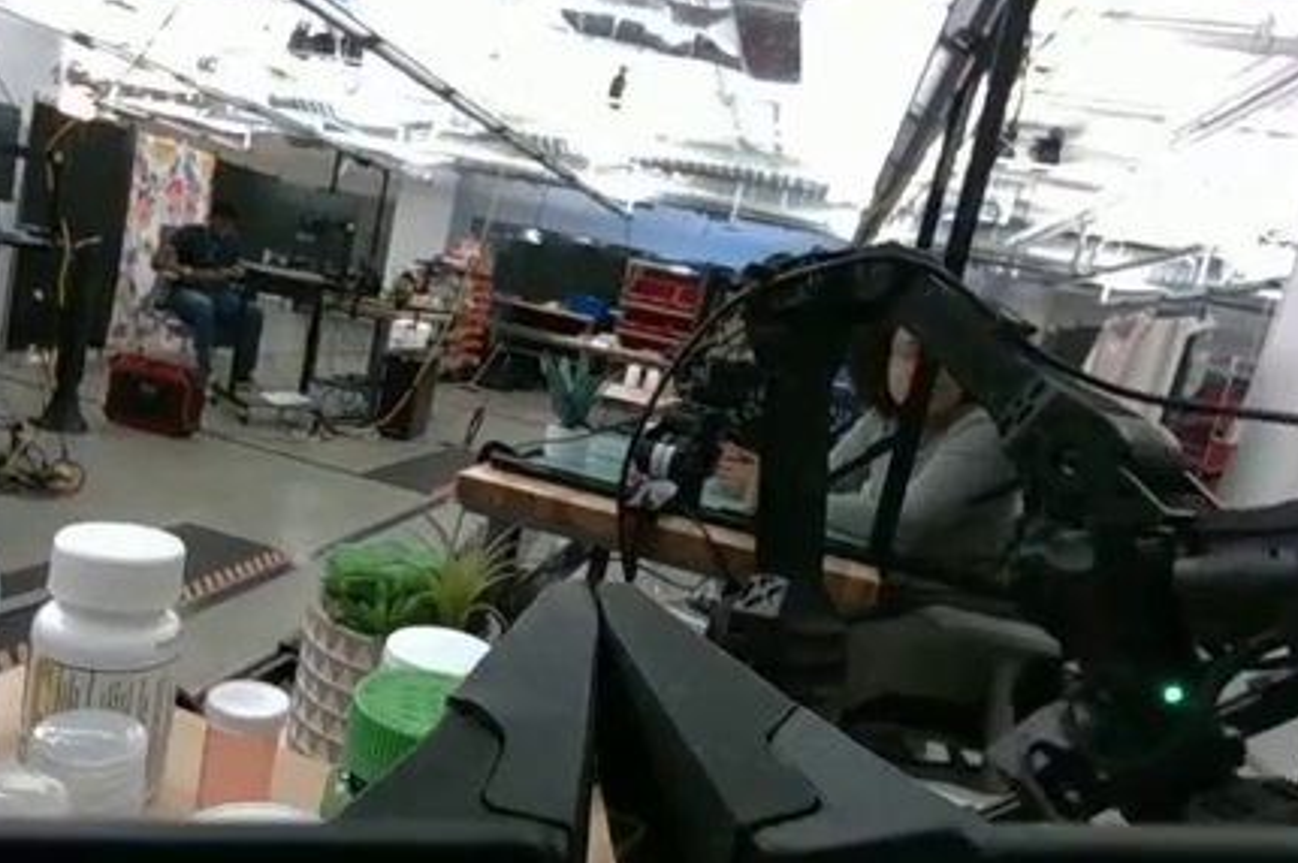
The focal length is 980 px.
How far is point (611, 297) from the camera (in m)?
5.75
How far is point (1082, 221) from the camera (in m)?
5.00
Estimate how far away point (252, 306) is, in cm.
572.4
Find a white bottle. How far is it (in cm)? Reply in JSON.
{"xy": [107, 620], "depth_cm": 32.5}
